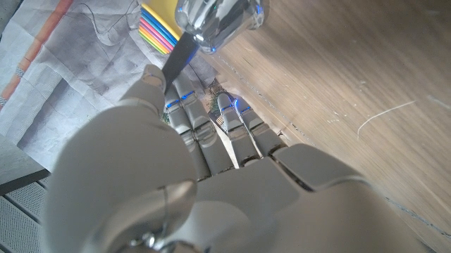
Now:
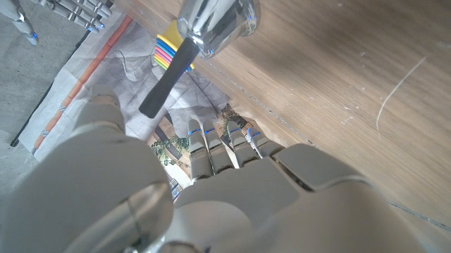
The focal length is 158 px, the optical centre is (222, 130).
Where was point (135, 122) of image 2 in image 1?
[114, 93]
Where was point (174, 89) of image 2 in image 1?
[157, 59]
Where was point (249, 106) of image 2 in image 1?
[238, 84]
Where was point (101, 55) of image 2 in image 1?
[61, 7]
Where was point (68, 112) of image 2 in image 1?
[27, 77]
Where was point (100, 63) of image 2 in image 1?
[62, 18]
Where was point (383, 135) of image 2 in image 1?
[361, 138]
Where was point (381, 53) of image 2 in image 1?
[379, 87]
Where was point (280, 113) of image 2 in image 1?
[270, 98]
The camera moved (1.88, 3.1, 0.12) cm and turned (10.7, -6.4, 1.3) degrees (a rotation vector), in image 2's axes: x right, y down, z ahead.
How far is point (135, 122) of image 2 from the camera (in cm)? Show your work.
Same point in image 1: (114, 93)
Lens distortion: small
With the camera's turn undone = (114, 93) rotated by (-10.7, 6.4, -1.3) degrees = (140, 127)
Parallax in x = 140 - 135 = 5 px, too small to triangulate
Depth ~ 74.0 cm
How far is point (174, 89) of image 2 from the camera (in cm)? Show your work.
Same point in image 1: (157, 59)
Lens distortion: small, but non-square pixels can throw off triangulation
Depth ~ 71.3 cm
